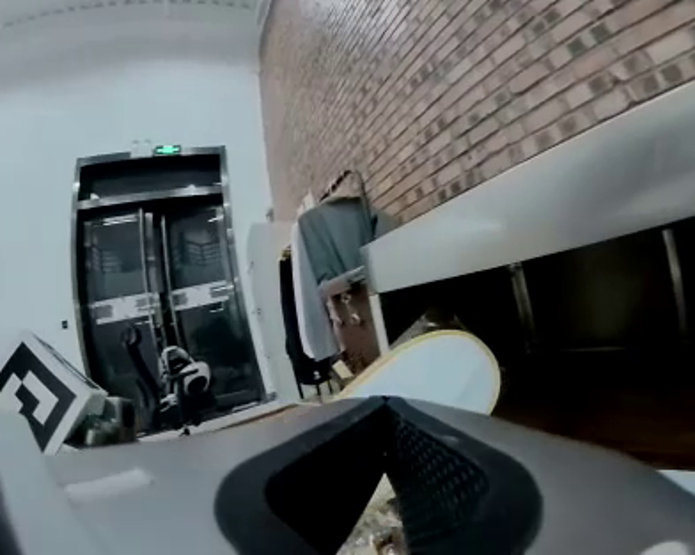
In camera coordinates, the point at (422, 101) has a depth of 876 mm.
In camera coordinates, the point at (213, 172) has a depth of 3246 mm.
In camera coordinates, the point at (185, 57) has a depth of 3035 mm.
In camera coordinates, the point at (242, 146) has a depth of 3368 mm.
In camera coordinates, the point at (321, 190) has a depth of 1858 mm.
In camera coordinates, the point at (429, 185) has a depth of 937 mm.
